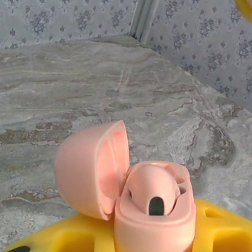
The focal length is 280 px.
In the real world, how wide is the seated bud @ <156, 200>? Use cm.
1.1 centimetres
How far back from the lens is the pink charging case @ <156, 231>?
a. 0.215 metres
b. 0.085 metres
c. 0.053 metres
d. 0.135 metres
c.
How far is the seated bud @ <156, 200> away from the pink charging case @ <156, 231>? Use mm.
6 millimetres
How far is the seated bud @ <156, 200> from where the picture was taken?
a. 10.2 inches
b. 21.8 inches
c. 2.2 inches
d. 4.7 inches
c.
